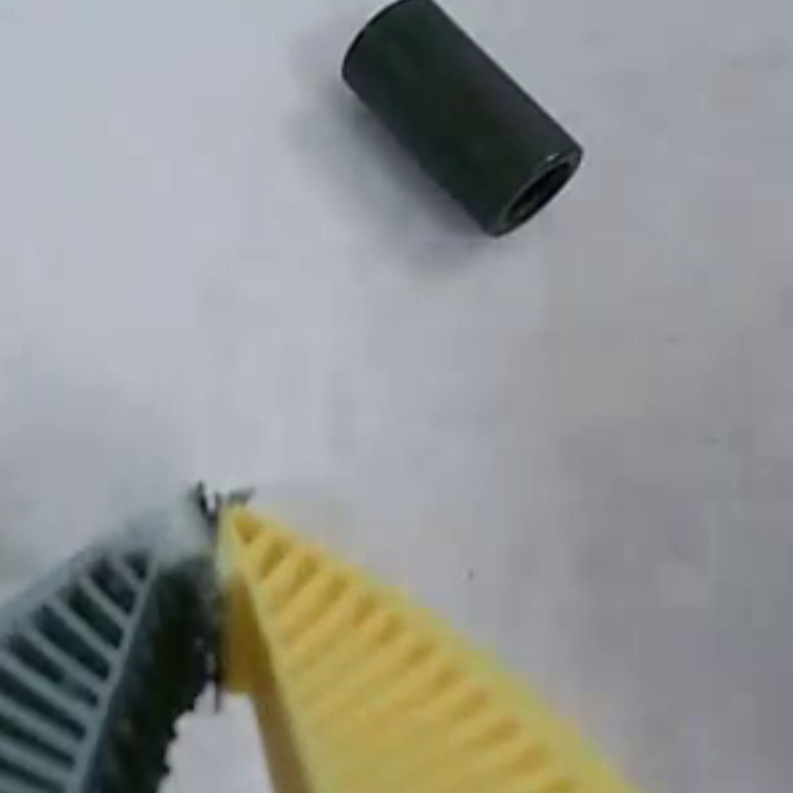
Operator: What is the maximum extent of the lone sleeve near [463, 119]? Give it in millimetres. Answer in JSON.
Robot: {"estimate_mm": 39}
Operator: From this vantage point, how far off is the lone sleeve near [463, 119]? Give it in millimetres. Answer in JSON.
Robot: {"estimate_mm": 179}
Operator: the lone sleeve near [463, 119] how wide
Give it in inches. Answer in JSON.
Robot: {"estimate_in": 0.7}
